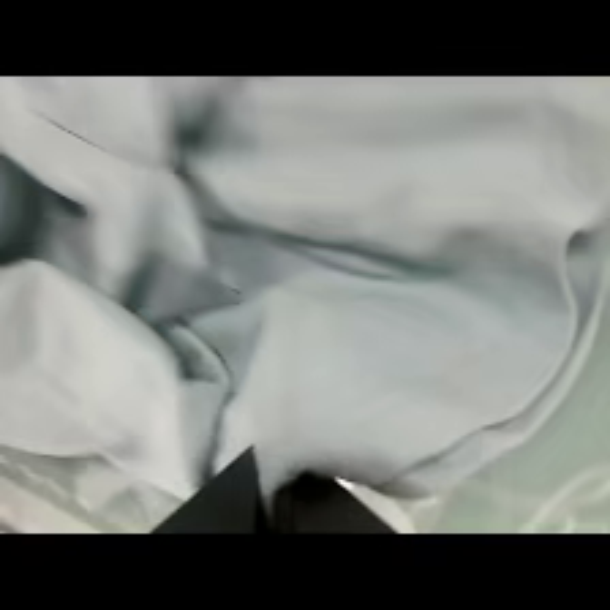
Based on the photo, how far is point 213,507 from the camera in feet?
0.470

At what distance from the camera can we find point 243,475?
0.540 feet

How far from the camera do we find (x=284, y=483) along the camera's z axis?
165 millimetres

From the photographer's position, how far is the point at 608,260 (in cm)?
18.1
